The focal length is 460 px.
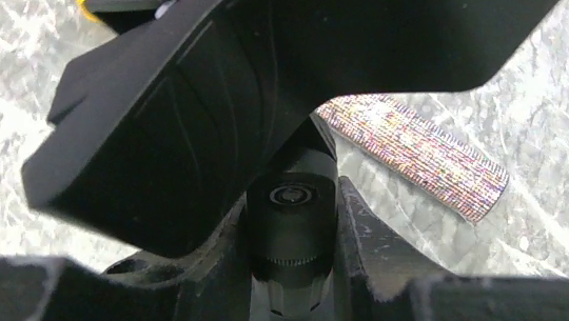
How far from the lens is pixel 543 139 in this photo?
311 mm

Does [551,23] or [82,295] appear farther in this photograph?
[551,23]

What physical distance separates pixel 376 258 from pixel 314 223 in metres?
0.021

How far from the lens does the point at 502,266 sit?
0.274 metres

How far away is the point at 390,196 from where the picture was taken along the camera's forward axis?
293mm

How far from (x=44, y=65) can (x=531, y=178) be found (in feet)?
1.148

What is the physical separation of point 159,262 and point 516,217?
263 mm

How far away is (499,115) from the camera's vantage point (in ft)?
1.048

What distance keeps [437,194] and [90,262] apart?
0.683 feet

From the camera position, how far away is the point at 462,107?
32.2cm

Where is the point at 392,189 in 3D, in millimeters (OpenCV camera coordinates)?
(71, 19, 295)

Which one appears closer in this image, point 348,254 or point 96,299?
point 96,299

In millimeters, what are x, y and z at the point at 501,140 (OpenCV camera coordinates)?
(154, -14, 311)

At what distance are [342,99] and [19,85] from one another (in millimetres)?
225

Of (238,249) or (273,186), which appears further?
(273,186)

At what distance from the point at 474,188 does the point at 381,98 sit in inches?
3.11

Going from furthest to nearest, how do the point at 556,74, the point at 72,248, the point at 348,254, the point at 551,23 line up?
1. the point at 551,23
2. the point at 556,74
3. the point at 72,248
4. the point at 348,254

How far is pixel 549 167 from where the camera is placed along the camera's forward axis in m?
0.302

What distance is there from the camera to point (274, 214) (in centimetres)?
11.2

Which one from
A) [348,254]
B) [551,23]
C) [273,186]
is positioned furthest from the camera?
[551,23]

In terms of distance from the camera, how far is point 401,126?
0.896ft

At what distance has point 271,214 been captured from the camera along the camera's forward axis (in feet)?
0.368

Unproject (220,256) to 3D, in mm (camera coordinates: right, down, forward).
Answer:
(-12, 18, 88)
